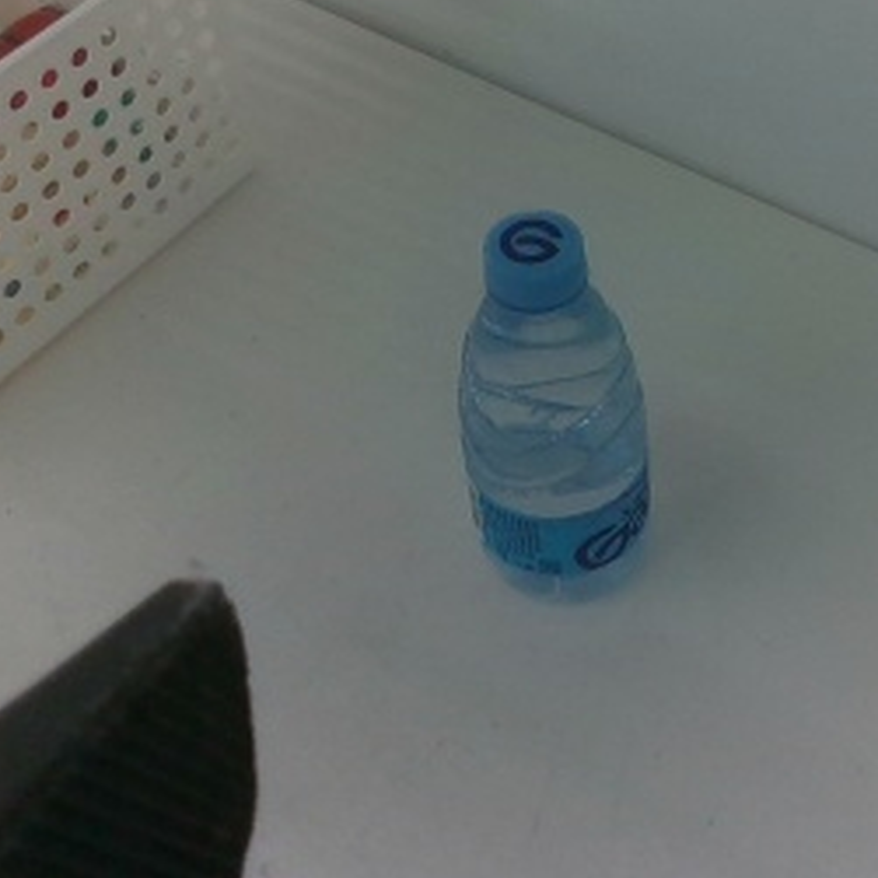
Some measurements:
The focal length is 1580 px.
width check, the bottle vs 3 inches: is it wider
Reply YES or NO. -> NO
